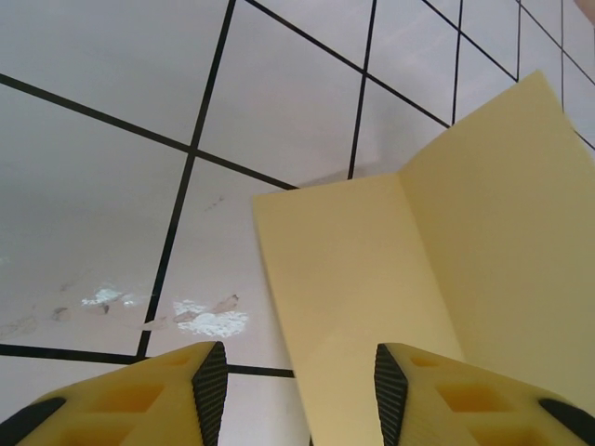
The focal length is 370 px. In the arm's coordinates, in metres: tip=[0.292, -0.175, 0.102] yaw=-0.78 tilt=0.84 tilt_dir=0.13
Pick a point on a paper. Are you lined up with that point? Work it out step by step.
Paper: at (403, 255)
Where the gripper would land if it went straight down: (185, 325)
Gap right in the picture ~ 0.144 m
Gap up in the picture ~ 0.039 m
Picture right, in the arm's axes = (cos(yaw), sin(yaw)) = (cos(-0.78), sin(-0.78)) = (0.711, -0.703)
Picture up, in the arm's axes = (-sin(yaw), cos(yaw)) = (0.703, 0.711)
Move = gap right * picture right + gap up * picture up = 0.144 * (0.711, -0.703) + 0.039 * (0.703, 0.711) = (0.130, -0.074) m
Goal = tip + move = (0.292, -0.175) + (0.130, -0.074) = (0.422, -0.249) m
Length of the move = sqrt(0.130**2 + (-0.074)**2) = 0.150 m
Lined up (within 0.02 m)? 0.150 >= 0.02, so no
